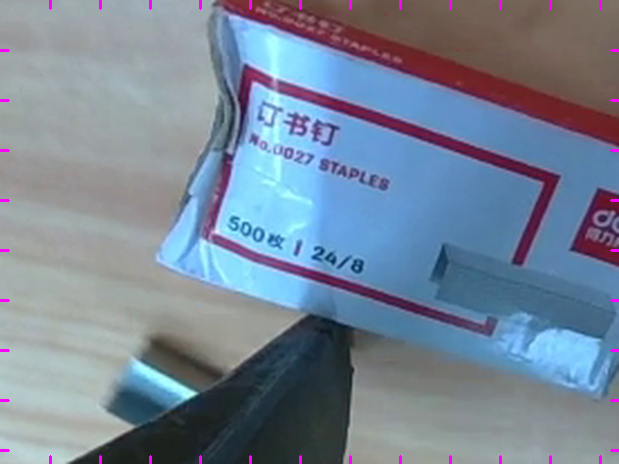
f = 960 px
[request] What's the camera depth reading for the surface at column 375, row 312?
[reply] 13.8 centimetres
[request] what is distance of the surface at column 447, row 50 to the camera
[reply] 12.8 centimetres
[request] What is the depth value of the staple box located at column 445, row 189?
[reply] 12.7 centimetres
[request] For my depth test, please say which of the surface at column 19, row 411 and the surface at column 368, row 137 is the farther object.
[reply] The surface at column 19, row 411
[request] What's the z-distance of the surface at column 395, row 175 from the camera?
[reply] 12.7 centimetres
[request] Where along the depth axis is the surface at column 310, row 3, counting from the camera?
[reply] 12.8 centimetres
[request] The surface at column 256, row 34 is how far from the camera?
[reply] 12.2 centimetres
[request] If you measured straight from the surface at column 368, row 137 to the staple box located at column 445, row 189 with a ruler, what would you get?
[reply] 1.2 centimetres
